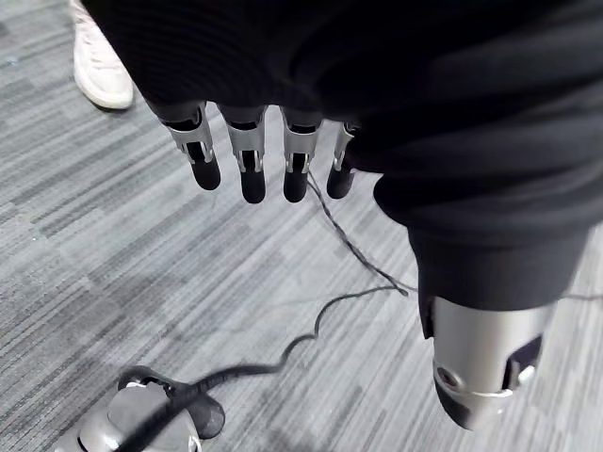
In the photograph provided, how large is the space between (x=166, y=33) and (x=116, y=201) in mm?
619

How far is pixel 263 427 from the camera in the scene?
51.8cm

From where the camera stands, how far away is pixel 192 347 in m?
0.53

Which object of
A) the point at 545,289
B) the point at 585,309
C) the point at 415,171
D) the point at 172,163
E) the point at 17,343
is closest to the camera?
the point at 415,171

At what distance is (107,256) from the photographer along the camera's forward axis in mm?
535

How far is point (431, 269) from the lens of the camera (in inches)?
4.00

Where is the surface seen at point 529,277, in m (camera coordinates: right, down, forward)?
(0.067, 0.013, 0.087)

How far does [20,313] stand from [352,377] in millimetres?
606

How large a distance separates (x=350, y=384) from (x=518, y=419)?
48.0 centimetres

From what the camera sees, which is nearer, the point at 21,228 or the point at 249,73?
the point at 249,73

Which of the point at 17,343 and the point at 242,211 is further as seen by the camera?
the point at 242,211

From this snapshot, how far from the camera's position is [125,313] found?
51.4cm

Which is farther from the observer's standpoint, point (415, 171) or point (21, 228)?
point (21, 228)

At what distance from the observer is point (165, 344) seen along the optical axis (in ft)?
1.69

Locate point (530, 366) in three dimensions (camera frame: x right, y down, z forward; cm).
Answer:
(9.3, 5.5, 11.9)

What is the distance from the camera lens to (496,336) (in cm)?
10.7

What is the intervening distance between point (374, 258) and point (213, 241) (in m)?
0.39

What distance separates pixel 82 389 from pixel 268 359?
11.94 inches

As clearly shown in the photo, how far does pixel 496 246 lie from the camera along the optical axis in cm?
7.8

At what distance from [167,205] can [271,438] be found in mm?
496

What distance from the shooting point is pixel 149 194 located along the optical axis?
1.963 feet

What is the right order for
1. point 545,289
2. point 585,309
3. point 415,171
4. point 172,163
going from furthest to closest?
point 585,309 > point 172,163 > point 545,289 > point 415,171

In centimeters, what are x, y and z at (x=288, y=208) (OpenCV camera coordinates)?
(-4.9, -6.4, 69.3)
